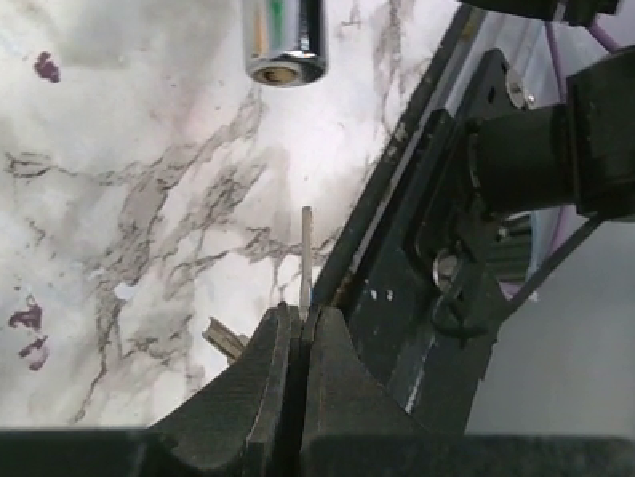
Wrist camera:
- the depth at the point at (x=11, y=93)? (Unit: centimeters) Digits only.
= 19.3
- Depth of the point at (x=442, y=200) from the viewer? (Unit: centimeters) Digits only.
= 36.8
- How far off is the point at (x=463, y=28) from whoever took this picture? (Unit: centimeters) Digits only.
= 42.6
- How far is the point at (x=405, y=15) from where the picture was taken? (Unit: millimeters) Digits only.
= 373
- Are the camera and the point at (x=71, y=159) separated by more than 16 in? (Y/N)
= N
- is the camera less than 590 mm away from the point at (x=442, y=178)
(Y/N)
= Y
